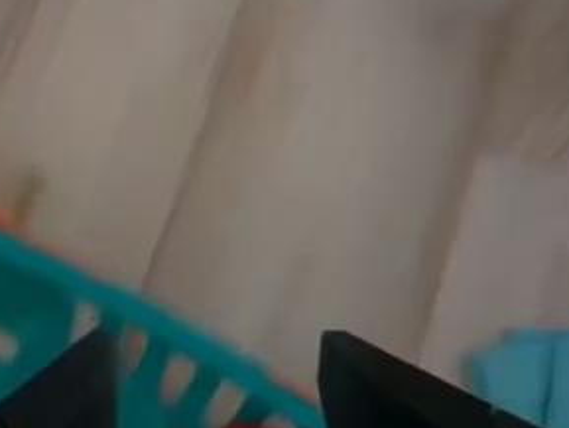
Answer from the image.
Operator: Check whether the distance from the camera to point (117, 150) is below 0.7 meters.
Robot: yep
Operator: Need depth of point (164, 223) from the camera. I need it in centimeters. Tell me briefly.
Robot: Relative to the camera, point (164, 223) sits at a depth of 32.6 centimeters.
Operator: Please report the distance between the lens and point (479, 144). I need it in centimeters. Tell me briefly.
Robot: Point (479, 144) has a depth from the camera of 34.9 centimeters.
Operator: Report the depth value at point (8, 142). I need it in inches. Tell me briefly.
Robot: Along the camera's viewing axis, point (8, 142) is 13.0 inches out.
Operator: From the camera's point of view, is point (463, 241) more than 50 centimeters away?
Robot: nope
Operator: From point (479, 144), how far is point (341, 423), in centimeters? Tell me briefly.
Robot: As the crow flies, point (479, 144) to point (341, 423) is 27.4 centimeters.
